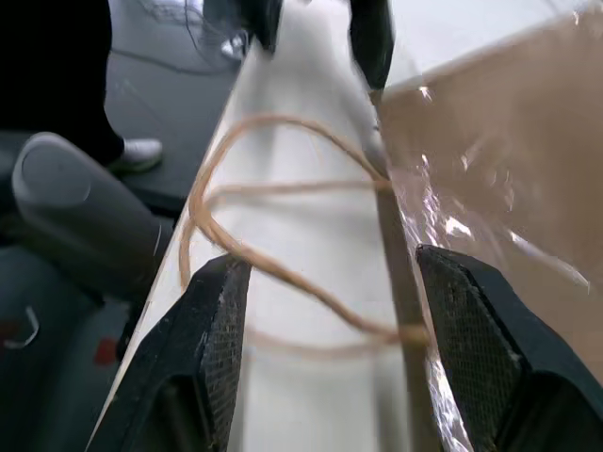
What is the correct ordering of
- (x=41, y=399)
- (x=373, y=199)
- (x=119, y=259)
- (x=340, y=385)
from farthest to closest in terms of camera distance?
1. (x=41, y=399)
2. (x=119, y=259)
3. (x=373, y=199)
4. (x=340, y=385)

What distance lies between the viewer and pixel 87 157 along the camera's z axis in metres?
0.34

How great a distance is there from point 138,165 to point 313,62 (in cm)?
97.9

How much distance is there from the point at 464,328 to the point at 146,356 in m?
0.06

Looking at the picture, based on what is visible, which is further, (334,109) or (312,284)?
(334,109)

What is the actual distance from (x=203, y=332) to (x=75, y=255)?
333 millimetres

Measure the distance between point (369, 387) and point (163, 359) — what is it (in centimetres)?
9.9

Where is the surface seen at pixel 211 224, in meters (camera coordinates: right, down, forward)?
(-0.039, -0.001, 0.168)

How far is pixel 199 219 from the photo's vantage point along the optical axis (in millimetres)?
169

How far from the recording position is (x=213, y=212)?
0.17 metres

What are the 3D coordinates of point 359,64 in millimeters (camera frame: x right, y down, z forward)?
(33, -89, 203)

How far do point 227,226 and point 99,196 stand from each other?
8.68 inches

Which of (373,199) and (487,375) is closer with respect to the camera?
(487,375)

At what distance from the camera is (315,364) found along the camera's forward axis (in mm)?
139

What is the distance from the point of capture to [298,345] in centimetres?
14.2

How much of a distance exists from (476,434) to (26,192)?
0.34m

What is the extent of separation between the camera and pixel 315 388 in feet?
0.44

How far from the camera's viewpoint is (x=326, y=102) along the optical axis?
0.24 meters

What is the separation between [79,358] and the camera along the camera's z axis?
2.803ft

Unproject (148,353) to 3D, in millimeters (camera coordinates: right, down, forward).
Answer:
(-26, 22, 63)

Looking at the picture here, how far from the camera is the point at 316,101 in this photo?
0.799 feet

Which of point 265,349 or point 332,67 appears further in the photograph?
point 332,67

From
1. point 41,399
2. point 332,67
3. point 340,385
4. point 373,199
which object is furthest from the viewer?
point 41,399
